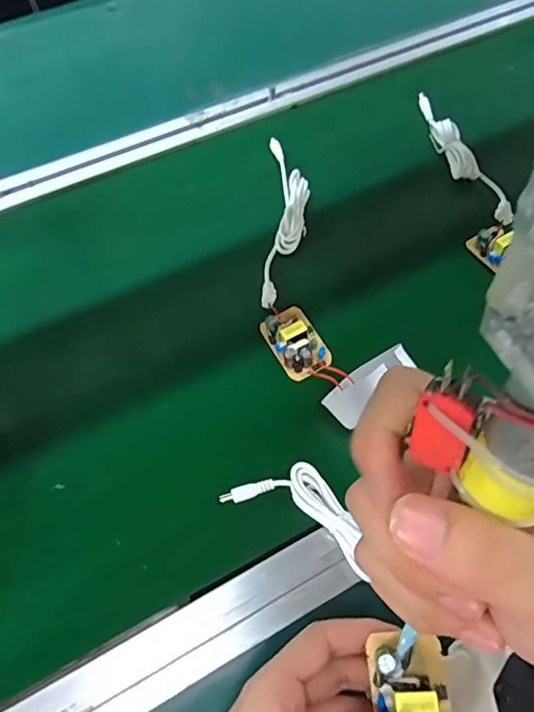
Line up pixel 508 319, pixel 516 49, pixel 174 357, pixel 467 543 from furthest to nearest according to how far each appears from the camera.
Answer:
1. pixel 516 49
2. pixel 174 357
3. pixel 467 543
4. pixel 508 319

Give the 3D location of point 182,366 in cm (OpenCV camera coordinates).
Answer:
(-8.7, 1.1, 54.4)

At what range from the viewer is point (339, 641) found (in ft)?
0.90

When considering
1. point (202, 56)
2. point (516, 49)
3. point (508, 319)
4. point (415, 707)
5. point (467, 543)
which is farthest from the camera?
point (202, 56)

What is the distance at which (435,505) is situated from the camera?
15.0cm

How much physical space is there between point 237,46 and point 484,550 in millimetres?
1103

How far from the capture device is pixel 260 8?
99.6 centimetres

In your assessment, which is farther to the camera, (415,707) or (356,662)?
(356,662)

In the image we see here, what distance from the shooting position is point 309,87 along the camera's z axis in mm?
608

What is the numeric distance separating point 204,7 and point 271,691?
1.06m

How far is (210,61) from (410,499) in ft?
3.52

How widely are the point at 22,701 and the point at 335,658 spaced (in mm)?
186

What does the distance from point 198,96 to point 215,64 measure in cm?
8.2

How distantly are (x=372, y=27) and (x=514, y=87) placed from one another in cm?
56.3

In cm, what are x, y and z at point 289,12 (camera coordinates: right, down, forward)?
(4.4, -66.5, 102.0)

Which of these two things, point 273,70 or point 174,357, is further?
point 273,70

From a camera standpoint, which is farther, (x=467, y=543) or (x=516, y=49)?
(x=516, y=49)

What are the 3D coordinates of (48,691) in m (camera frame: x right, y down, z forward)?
(-0.130, 0.199, 0.313)

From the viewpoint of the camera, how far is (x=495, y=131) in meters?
0.69

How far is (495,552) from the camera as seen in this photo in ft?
0.46

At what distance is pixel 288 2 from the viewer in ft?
3.30

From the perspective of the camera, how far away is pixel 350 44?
109.1cm

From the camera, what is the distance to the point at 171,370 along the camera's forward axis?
1.778ft
